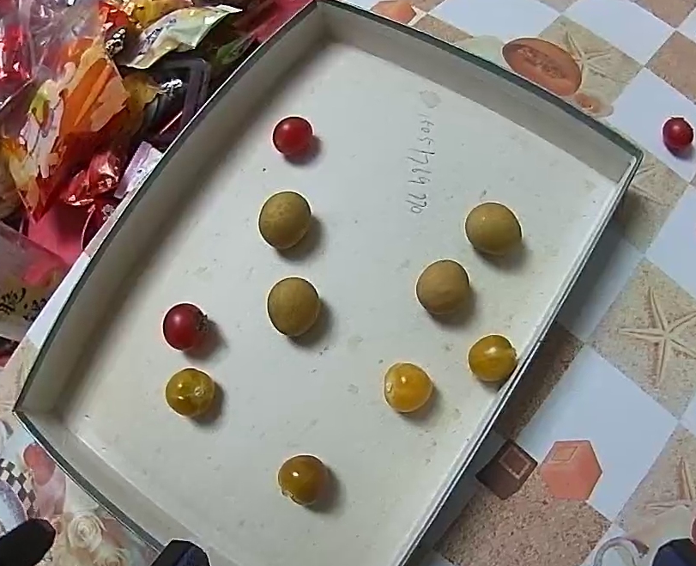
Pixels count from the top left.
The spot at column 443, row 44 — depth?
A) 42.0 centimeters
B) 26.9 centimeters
B) 26.9 centimeters

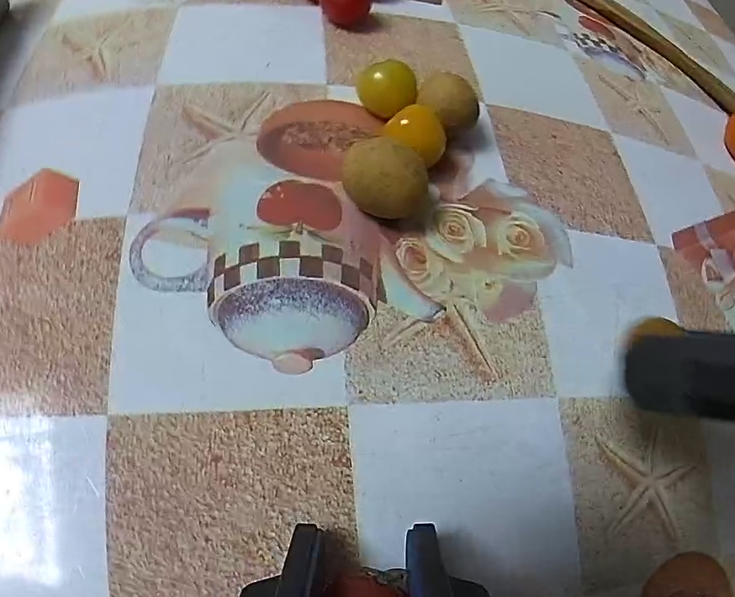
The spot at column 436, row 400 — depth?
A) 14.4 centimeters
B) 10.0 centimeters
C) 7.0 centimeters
A) 14.4 centimeters

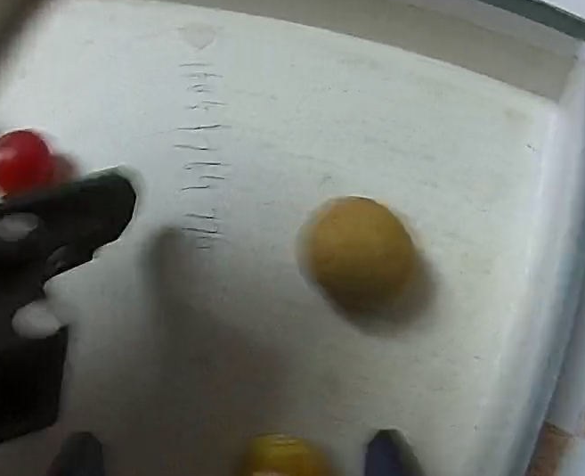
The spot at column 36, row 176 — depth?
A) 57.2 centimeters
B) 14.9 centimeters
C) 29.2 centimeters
B) 14.9 centimeters

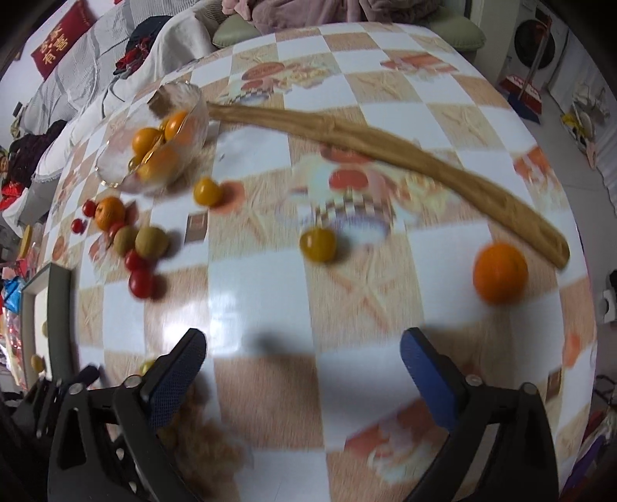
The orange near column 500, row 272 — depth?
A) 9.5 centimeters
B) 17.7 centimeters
A) 9.5 centimeters

